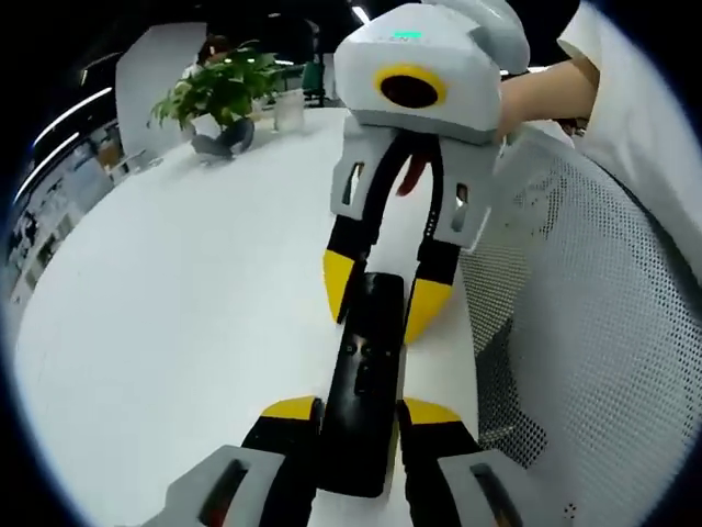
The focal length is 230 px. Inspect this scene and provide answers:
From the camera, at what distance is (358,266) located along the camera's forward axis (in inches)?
6.01

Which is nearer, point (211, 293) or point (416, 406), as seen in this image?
point (416, 406)

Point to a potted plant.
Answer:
[214, 98]

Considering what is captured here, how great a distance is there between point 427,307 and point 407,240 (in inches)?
4.36

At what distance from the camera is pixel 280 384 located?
5.24 inches

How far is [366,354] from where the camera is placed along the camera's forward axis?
142mm

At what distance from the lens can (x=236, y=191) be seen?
0.999ft

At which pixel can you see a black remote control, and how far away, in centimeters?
(365,373), 13.2 centimeters

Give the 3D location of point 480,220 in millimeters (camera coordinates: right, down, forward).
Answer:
(67, -35, 116)

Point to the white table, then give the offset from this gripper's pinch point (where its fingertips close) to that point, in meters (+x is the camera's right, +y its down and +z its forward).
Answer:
[165, 275], offset (-0.213, -0.058, 0.060)

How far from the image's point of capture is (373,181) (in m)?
0.131

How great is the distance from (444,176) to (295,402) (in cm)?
13.9

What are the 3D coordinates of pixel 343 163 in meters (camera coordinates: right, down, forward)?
(-0.012, -0.075, 0.132)

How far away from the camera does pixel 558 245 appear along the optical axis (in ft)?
0.462

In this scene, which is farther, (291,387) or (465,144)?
(291,387)

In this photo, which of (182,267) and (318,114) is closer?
(182,267)

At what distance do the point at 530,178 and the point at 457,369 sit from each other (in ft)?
0.648

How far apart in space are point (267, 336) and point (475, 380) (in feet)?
0.502

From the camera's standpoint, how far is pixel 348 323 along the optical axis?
160 mm

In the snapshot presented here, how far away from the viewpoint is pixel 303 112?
1.728 ft
